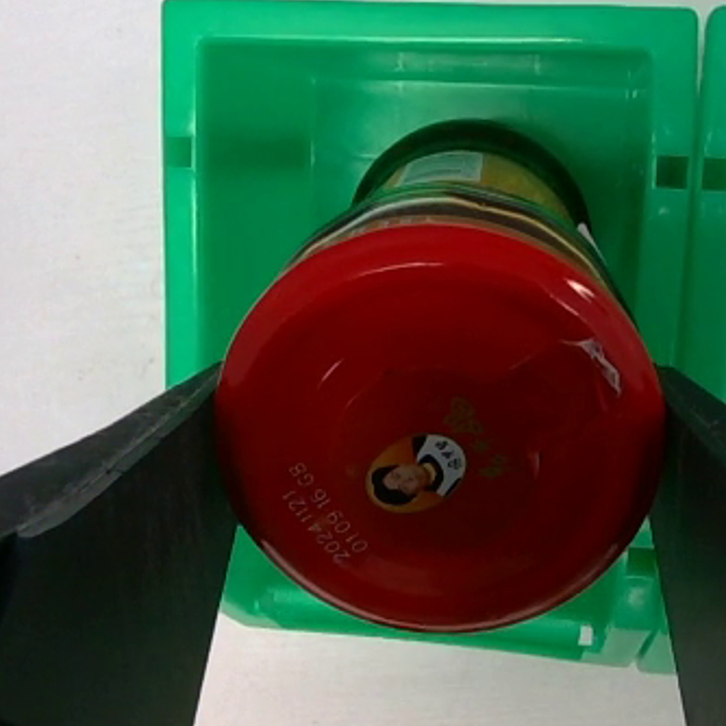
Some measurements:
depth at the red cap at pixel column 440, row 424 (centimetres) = 11.8
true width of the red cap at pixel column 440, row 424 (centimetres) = 6.4
